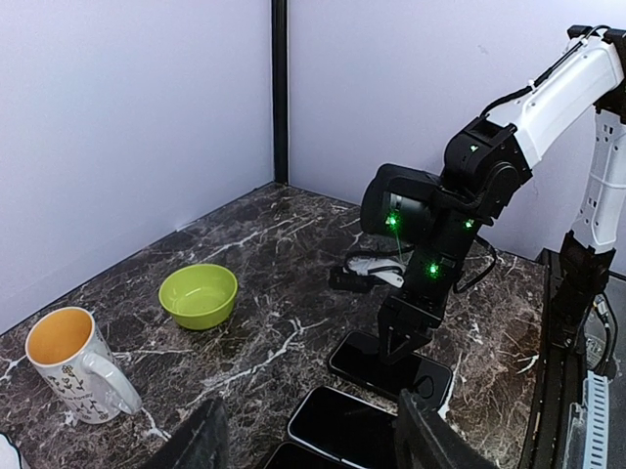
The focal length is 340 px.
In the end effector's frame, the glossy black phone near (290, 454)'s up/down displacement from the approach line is 9.0 in down.
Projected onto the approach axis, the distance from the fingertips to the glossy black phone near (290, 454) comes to 4.3 in.
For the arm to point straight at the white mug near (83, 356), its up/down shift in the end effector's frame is 4.9 in down.
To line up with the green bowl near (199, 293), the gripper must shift left.
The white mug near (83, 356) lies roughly 11.0 in from the fingertips.
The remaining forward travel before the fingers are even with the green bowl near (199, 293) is 13.8 in.
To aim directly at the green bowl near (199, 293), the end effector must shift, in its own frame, down.
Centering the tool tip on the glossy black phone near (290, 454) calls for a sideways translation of 0.7 in to the left.
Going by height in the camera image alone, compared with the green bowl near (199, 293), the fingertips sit lower.
